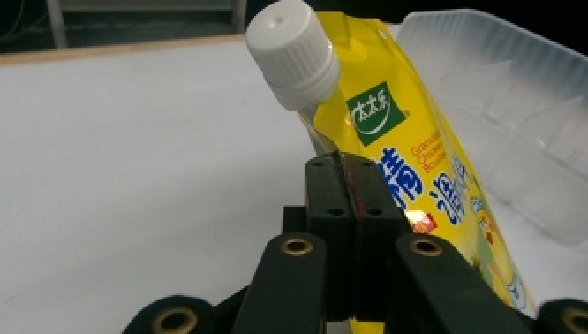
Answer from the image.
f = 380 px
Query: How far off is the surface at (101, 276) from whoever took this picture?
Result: 10 in, roughly.
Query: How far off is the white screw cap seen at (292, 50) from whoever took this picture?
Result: 5 in, roughly.
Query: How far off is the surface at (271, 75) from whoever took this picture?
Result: 6 in, roughly.
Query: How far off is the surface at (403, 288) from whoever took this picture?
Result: 3 in, roughly.
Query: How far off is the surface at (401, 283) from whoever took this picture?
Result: 3 in, roughly.
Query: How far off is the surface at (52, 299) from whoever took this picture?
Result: 8 in, roughly.
